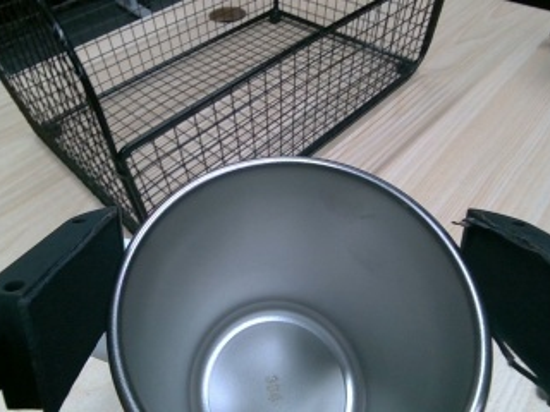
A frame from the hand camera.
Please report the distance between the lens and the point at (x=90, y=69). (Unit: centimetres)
~40.8 cm.

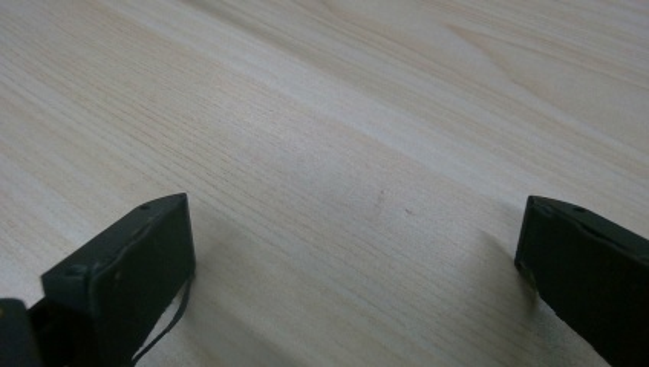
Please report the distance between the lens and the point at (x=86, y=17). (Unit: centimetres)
~14.8 cm.

